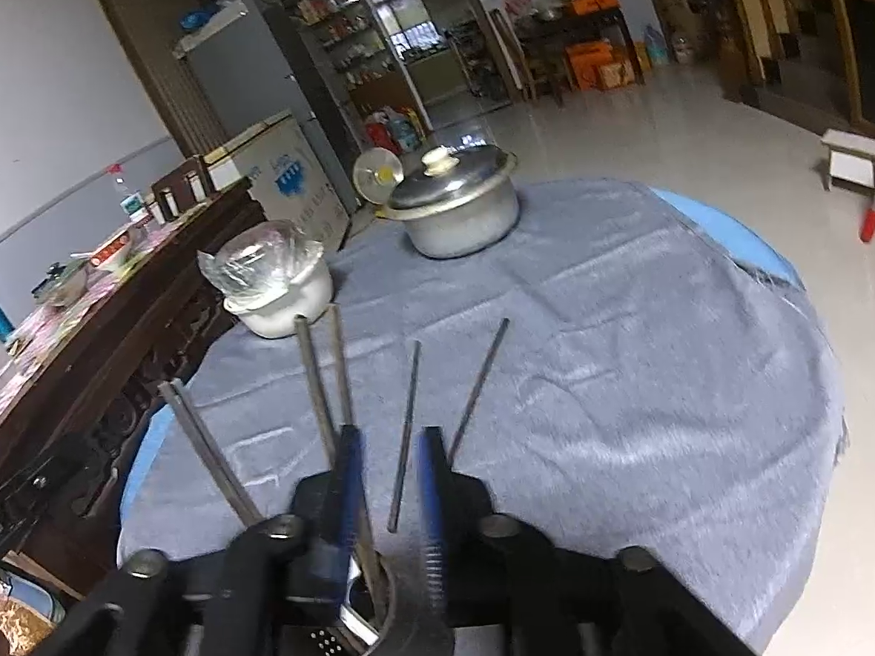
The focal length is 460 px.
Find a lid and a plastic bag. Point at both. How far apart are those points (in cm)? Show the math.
Lid: at (448, 179), depth ≈ 60.7 cm
Plastic bag: at (255, 269), depth ≈ 63.1 cm
Offset in the image plane ≈ 30.0 cm
Depth offset = 63.1 - 60.7 = 2.4 cm
Straight-line distance = √(offset in the image plane² + depth offset²) = √(30.0² + 2.4²) = 30.1 cm
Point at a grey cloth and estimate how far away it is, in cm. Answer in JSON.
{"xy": [663, 399], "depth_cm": 31.3}
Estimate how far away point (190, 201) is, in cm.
152.3
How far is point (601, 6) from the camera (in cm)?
287.3
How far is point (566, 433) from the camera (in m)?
0.34
